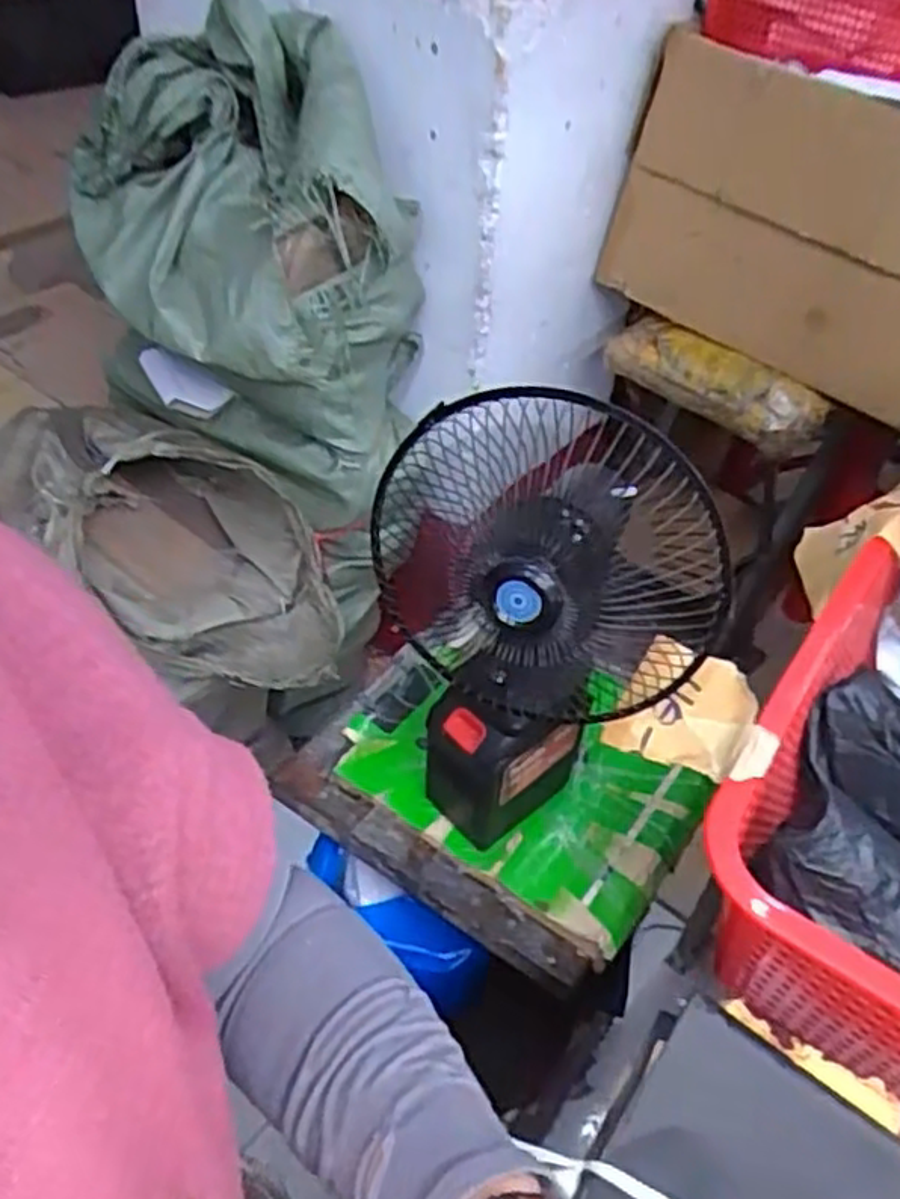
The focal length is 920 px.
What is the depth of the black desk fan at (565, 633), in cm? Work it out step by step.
Opposite edges: (487, 389), (487, 848)
Actual span ≈ 30.9 cm
Span in the image = 848 − 389 = 459 px
Depth = focal length × actual span ÷ span in the image = 920 × 30.9 ÷ 459 = 61.9 cm
